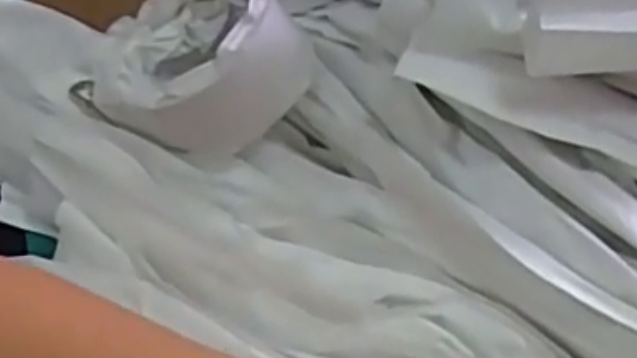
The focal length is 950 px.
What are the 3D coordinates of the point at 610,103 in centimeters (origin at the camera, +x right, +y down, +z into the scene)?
(13.2, -3.4, 42.6)

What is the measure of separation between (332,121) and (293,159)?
1.34 inches

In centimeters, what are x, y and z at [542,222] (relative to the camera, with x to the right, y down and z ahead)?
(9.9, 1.9, 42.0)

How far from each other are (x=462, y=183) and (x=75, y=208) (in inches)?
7.58

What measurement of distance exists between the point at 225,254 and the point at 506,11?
17.2 centimetres

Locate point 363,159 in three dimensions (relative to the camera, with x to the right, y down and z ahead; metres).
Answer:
(0.022, -0.010, 0.463)

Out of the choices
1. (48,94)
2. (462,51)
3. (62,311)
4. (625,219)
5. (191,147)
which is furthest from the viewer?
(48,94)

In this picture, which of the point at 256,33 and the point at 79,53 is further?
the point at 79,53

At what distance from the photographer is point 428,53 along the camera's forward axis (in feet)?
1.448

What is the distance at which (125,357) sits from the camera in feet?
0.914

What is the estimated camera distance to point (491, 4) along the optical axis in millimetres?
426

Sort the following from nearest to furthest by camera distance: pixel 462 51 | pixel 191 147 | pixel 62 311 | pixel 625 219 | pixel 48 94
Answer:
pixel 62 311 → pixel 625 219 → pixel 462 51 → pixel 191 147 → pixel 48 94

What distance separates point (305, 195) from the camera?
0.472 m

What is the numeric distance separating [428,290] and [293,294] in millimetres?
62

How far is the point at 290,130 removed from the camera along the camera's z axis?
1.673 ft

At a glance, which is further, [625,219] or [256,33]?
[256,33]

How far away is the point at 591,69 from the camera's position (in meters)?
0.399

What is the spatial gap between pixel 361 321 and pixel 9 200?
0.747 feet

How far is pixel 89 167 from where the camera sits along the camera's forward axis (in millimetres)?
489

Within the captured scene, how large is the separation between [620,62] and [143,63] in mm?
248

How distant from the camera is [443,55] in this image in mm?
442

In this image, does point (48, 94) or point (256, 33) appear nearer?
point (256, 33)

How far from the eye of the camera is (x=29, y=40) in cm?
58.2
